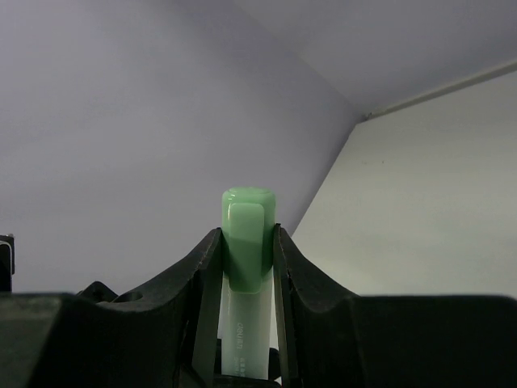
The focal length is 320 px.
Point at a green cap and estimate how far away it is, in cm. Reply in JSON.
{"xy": [248, 206], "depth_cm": 13.2}
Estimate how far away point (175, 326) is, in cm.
6.3
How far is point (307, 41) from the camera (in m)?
0.68
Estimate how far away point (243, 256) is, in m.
0.14
